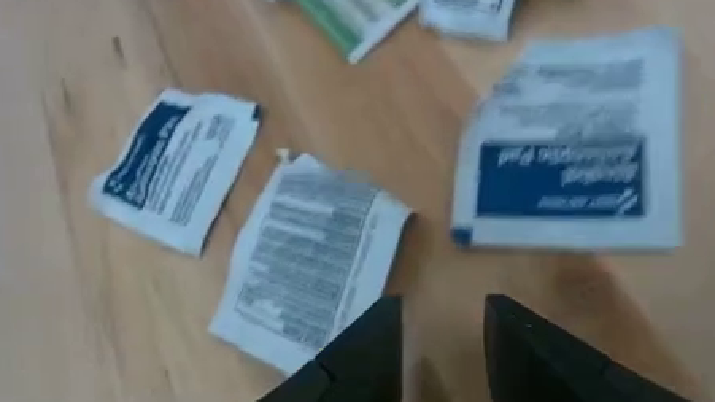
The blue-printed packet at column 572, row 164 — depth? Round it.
around 0.11 meters
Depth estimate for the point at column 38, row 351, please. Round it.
around 0.16 meters
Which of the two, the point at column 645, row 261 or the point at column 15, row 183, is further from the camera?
the point at column 15, row 183
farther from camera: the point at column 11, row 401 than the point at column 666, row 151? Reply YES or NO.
YES
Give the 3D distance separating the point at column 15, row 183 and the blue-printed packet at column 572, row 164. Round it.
around 0.19 meters
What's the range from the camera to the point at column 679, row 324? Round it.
around 0.09 meters
